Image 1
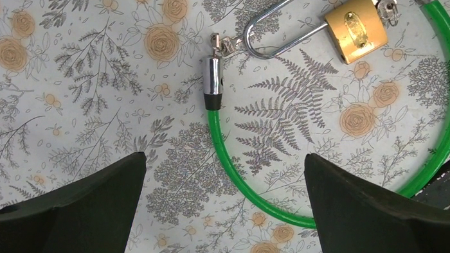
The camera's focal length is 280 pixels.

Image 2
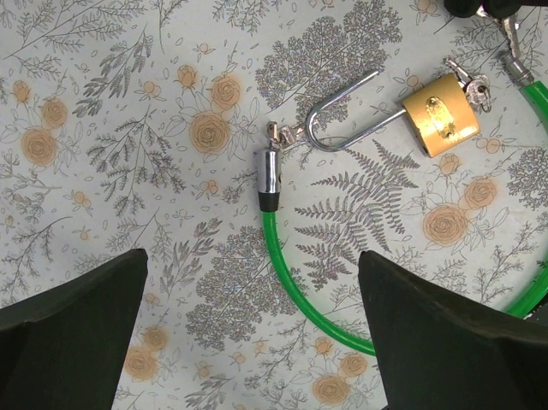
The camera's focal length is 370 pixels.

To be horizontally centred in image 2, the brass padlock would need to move left.
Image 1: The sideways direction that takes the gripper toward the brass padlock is right.
